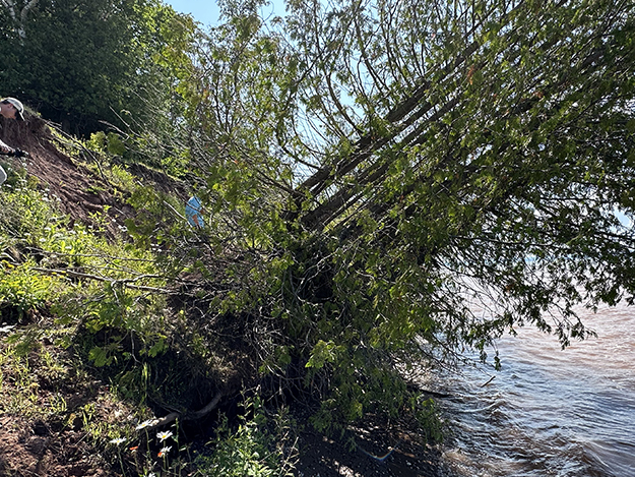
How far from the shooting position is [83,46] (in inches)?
452

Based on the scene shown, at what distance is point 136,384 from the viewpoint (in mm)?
3386

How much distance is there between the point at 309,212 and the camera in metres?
4.30

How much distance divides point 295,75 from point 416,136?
1280mm

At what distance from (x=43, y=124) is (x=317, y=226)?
8.27 m

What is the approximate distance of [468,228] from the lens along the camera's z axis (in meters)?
3.15

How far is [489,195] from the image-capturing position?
282 cm

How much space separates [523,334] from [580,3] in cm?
933

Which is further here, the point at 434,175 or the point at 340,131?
the point at 340,131

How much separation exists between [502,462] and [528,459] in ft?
1.15

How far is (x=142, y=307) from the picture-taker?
3.56m

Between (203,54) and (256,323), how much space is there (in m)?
2.57

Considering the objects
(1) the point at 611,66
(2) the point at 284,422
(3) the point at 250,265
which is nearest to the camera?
(1) the point at 611,66

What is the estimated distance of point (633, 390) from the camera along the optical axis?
235 inches

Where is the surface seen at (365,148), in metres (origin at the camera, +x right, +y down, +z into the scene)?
(0.53, -0.93, 3.85)

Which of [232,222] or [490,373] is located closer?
[232,222]

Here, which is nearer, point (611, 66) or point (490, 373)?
point (611, 66)

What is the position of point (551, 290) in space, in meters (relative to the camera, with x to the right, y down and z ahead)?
(2.25, 0.50, 3.27)

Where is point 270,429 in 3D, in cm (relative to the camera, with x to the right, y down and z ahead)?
(-47, 200, 379)

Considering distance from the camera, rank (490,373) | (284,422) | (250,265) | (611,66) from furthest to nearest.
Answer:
(490,373) > (250,265) > (284,422) > (611,66)

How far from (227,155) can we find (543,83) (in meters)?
2.70

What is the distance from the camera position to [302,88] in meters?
3.85

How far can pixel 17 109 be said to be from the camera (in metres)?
6.52
